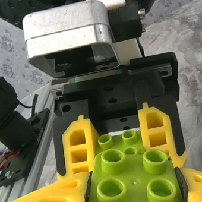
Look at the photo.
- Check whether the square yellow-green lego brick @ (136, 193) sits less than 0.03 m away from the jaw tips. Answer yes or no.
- Yes.
